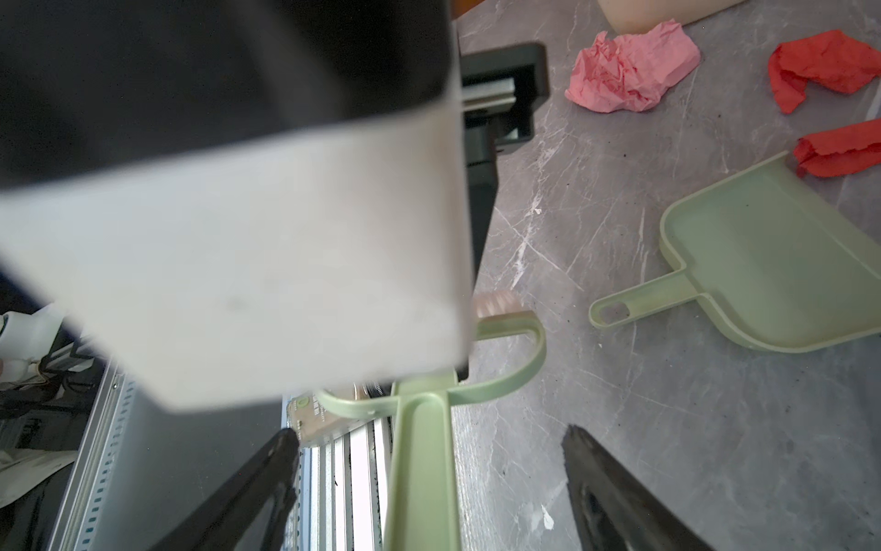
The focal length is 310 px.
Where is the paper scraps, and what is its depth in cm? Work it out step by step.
Pixel: (628, 71)
Edges: (626, 34), (639, 111)
Apparent span = sqrt((639 - 626)^2 + (111 - 34)^2) = 78 px
Physical span: about 8.5 cm
Distance from the camera = focal length * physical span / apparent span = 310 * 8.5 / 78 = 33.8 cm
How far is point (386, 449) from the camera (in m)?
0.30
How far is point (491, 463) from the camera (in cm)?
25.4
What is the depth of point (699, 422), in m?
0.21
